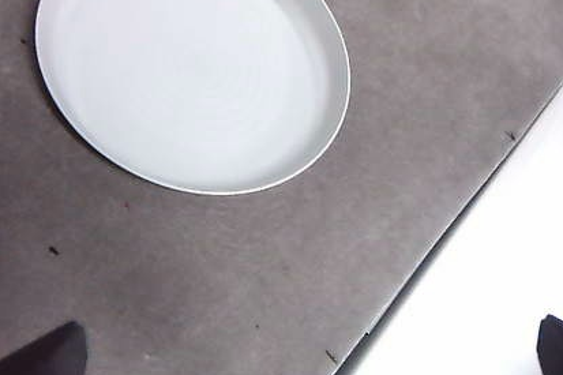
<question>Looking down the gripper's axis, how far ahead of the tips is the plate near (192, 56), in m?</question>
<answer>0.280 meters.</answer>
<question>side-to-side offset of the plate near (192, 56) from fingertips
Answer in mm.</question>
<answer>Left 76 millimeters.</answer>
